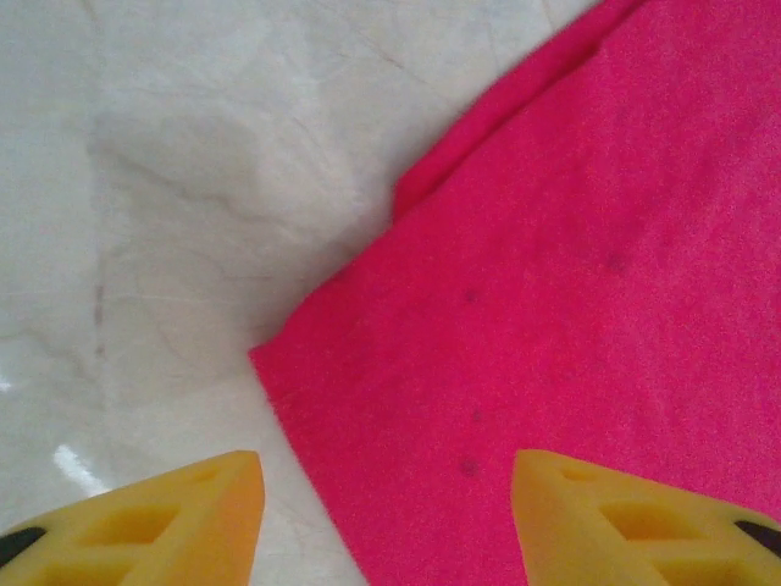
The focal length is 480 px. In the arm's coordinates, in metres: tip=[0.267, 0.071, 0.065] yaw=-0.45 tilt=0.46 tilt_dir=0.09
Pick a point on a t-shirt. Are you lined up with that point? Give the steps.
T-shirt: at (549, 305)
Where the gripper would land: (321, 388)
Offset right in the picture ≈ 0.076 m
Offset up in the picture ≈ 0.017 m
Picture right, in the arm's axes = (cos(yaw), sin(yaw)) = (cos(-0.45), sin(-0.45)) = (0.900, -0.435)
Picture up, in the arm's axes = (-sin(yaw), cos(yaw)) = (0.435, 0.900)
Move = offset right × picture right + offset up × picture up = 0.076 × (0.900, -0.435) + 0.017 × (0.435, 0.900) = (0.076, -0.018) m
Target = tip + move = (0.267, 0.071) + (0.076, -0.018) = (0.343, 0.053) m
Length of the move = √(0.076² + (-0.018)²) = 0.078 m
Lined up (within 0.02 m)? 0.078 ≥ 0.02, so no
